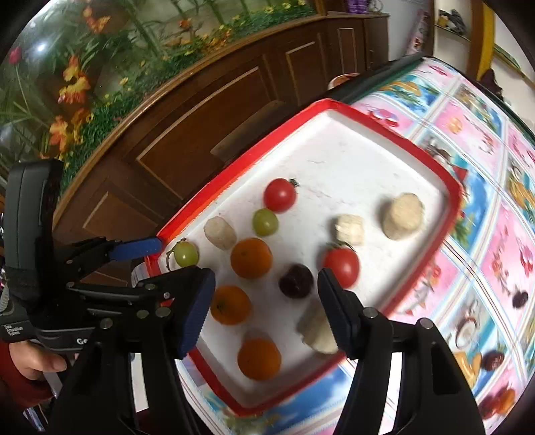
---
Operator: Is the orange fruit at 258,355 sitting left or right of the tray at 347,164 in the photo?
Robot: left
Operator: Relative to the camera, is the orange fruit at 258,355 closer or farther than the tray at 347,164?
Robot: closer
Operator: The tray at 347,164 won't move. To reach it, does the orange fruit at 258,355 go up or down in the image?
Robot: up
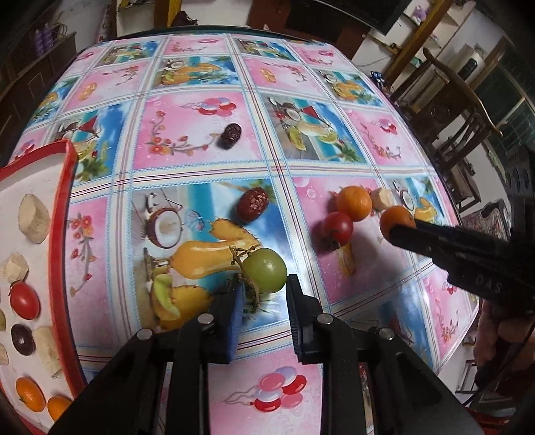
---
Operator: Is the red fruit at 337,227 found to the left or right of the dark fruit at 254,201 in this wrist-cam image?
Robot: right
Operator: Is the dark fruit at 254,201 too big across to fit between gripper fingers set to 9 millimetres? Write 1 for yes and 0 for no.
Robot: 1
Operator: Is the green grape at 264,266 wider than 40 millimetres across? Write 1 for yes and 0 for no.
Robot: 0
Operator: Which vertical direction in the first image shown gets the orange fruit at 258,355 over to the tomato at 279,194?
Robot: up
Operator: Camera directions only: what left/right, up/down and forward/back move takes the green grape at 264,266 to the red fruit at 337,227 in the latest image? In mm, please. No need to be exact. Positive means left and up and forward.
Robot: [-57, 22, 39]
